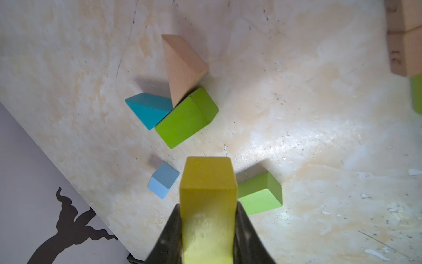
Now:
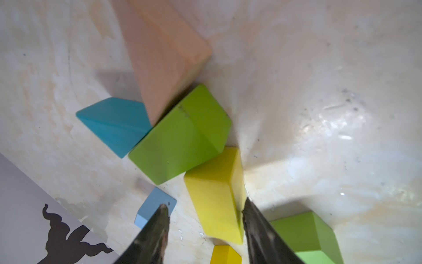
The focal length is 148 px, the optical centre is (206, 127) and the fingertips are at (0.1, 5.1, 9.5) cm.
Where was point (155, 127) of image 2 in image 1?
[175, 108]
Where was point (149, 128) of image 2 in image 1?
[171, 109]
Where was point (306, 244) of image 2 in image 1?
[260, 187]
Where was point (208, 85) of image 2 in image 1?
[205, 87]
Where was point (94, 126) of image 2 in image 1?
[136, 108]
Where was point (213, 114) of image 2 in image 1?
[208, 104]
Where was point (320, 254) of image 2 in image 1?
[267, 191]
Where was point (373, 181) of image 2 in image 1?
[297, 148]
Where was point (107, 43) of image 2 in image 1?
[147, 59]
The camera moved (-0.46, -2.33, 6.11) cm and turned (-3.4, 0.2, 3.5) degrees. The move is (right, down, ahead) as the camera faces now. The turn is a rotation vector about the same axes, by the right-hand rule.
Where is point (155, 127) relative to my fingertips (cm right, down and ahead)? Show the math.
Same point in image 1: (175, 108)
Lens distortion: small
Without the rotation = (175, 108) rotated by (3.4, -0.2, -3.5) degrees = (173, 101)
Parallax in y = 101 - 127 = -26 px
Pixels from centre = 101 - 127 = -26 px
Depth = (focal length × move down - pixels from centre × move ahead) / parallax = (148 × (-2.33) - (-26) × 6.11) / (-26) = (-344.84 - (-158.86)) / (-26) = -185.98 / (-26) = 7.2 cm
Right of the camera = (x - centre x) × depth / focal length = (155 - 206) × 7.2 / 148 = -2.5 cm
Down from the camera = (y - centre y) × depth / focal length = (127 - 127) × 7.2 / 148 = 0.0 cm
From the fingertips = (right, down, depth) - fingertips = (-2.5, 0.0, 7.2) - (0.1, 5.1, 9.5) = (-2.6, -5.1, -2.3) cm
Would closing now pinch that exact spot? no
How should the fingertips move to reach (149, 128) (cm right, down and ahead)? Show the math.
Same point in image 1: (171, 109)
Lens distortion: small, but non-square pixels can throw off triangulation
Depth by eye ≈ 8.2 cm
Right of the camera = (x - centre x) × depth / focal length = (149 - 206) × 8.2 / 148 = -3.2 cm
Down from the camera = (y - centre y) × depth / focal length = (128 - 127) × 8.2 / 148 = 0.1 cm
From the fingertips = (right, down, depth) - fingertips = (-3.2, 0.1, 8.2) - (0.1, 5.1, 9.5) = (-3.3, -5.0, -1.3) cm
Would closing now pinch that exact spot? no
